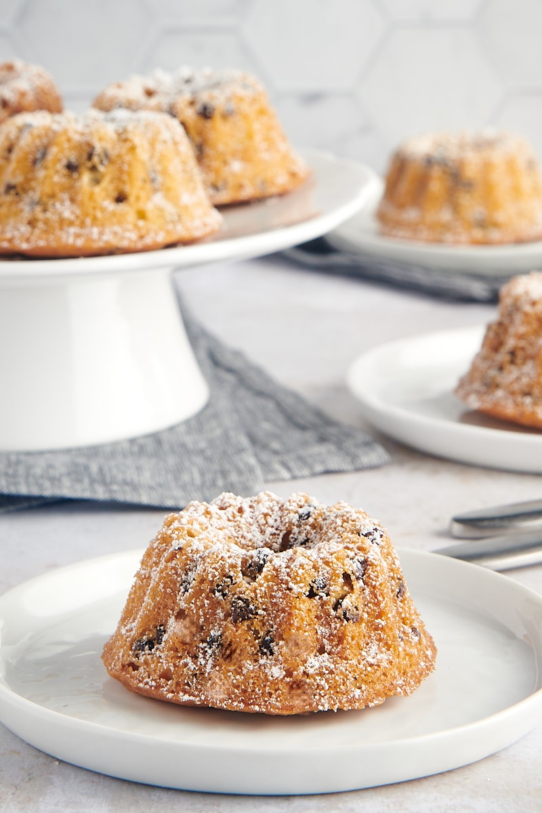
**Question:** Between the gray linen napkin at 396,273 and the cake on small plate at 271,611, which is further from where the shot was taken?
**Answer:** the gray linen napkin

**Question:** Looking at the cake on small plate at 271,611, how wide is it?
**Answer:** 90 millimeters

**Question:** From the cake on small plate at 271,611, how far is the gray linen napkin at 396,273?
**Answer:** 520 millimeters

